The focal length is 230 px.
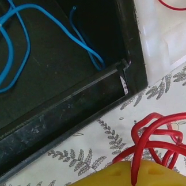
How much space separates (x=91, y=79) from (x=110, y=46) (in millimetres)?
24

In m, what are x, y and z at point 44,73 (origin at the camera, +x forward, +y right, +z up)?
(0.161, -0.033, 0.014)

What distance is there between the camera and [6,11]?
16.9 centimetres

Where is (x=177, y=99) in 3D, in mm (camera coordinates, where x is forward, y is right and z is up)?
(167, 65, -5)

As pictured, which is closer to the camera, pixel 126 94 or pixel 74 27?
pixel 126 94

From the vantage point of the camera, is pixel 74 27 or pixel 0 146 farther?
pixel 74 27

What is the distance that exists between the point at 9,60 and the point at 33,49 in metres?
0.02

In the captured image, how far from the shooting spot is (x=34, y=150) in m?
0.12

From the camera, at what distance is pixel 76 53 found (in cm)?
16.6

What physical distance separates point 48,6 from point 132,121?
0.10m

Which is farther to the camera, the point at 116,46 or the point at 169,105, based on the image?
the point at 169,105

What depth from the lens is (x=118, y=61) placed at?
12.3cm

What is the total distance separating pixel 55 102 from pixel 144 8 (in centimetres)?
6.3

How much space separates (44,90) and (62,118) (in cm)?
4.4

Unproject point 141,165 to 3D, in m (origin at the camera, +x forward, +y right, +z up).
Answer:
(0.084, 0.019, -0.028)

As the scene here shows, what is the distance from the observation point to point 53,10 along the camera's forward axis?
0.17m

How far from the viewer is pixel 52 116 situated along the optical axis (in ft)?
0.39

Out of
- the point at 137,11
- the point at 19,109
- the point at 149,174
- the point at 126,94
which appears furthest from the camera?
the point at 19,109

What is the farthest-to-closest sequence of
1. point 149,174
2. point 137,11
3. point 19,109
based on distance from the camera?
point 19,109
point 137,11
point 149,174

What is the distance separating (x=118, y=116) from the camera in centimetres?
16.2

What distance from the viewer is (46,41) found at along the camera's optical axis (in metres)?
0.17

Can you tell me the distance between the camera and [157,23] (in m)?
0.11

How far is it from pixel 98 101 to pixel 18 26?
8.6 cm
